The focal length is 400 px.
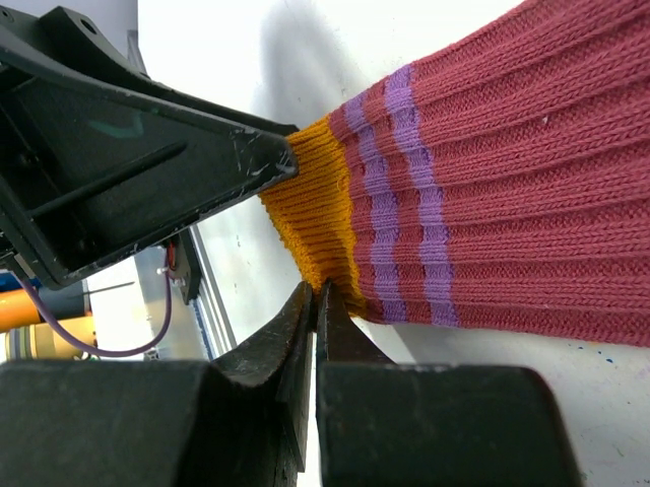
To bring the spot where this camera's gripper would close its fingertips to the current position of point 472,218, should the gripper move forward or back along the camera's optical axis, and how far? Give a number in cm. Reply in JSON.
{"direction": "back", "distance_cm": 4.4}

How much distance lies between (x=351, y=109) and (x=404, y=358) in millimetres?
92

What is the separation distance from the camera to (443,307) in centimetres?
11.7

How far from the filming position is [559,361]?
0.098 meters

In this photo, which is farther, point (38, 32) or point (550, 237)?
point (38, 32)

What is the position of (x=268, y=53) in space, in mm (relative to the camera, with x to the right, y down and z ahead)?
(-34, -100, 211)

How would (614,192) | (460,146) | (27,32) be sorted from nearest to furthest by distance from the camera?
(614,192) → (460,146) → (27,32)

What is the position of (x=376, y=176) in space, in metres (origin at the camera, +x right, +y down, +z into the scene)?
(0.014, -0.021, 0.131)

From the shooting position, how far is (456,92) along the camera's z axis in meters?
0.099

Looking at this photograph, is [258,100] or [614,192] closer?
[614,192]

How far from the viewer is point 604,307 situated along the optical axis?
0.082 meters

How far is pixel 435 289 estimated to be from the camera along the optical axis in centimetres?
11.8

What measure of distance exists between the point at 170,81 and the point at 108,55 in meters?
0.275

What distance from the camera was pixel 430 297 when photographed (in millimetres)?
120

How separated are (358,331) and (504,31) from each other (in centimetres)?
7.6

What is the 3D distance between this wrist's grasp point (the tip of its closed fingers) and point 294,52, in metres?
0.115

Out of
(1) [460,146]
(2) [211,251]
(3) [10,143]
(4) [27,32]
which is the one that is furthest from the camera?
(2) [211,251]

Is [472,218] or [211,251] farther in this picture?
[211,251]

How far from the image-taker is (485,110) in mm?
94

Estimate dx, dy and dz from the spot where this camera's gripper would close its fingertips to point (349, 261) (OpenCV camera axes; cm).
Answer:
(1.1, -1.1, -0.1)

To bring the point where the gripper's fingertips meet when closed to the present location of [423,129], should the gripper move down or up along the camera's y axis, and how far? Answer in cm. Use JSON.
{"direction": "up", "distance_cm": 4.9}

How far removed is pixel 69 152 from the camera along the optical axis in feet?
0.453

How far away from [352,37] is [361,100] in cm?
3.9

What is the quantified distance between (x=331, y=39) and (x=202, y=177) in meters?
0.077

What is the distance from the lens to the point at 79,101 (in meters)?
0.135

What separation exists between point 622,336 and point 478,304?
0.033 meters

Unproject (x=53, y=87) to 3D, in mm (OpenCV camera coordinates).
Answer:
(-94, -52, 133)
